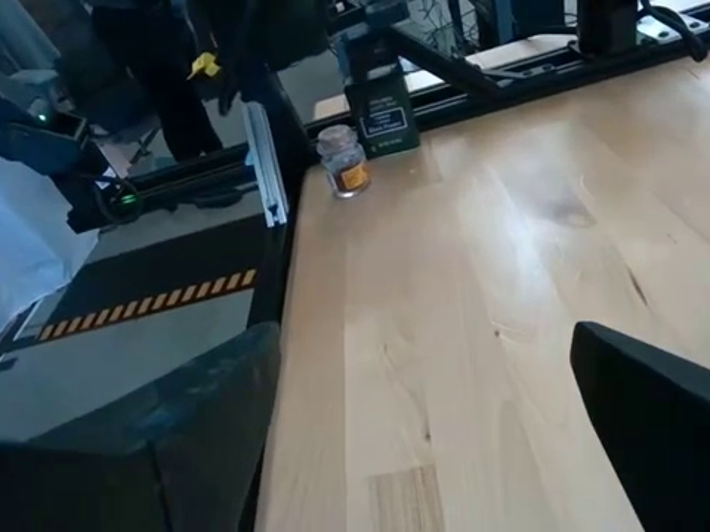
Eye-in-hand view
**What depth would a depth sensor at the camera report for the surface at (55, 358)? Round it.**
172 cm

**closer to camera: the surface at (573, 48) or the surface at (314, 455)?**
the surface at (314, 455)

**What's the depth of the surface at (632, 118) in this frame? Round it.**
41 cm

